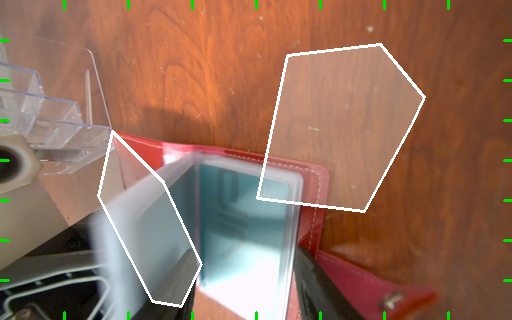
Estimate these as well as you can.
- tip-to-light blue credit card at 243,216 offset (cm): right 0.0, then up 1.3, then forward 1.5
